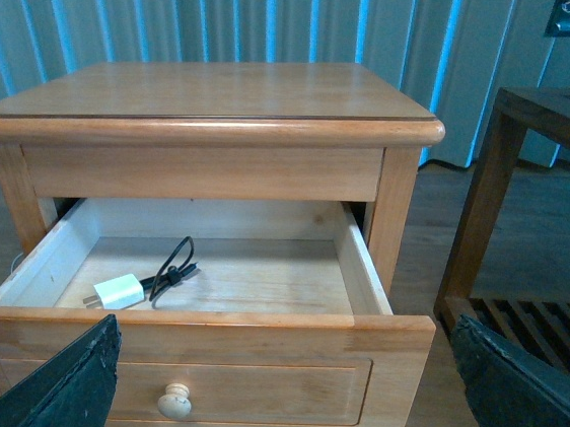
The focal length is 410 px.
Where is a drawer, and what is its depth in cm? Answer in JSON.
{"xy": [291, 353], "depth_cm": 29.2}
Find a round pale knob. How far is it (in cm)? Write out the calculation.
Position in the image: (174, 406)
Opposite edges: (158, 401), (190, 401)
Size in the image = 190 - 158 = 32 px
Physical size ≈ 2.3 cm
Depth = focal length * physical size / size in the image = 410 * 2.3 / 32 = 29.5 cm
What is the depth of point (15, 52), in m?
1.48
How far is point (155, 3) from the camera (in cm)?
137.9
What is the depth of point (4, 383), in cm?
32.3
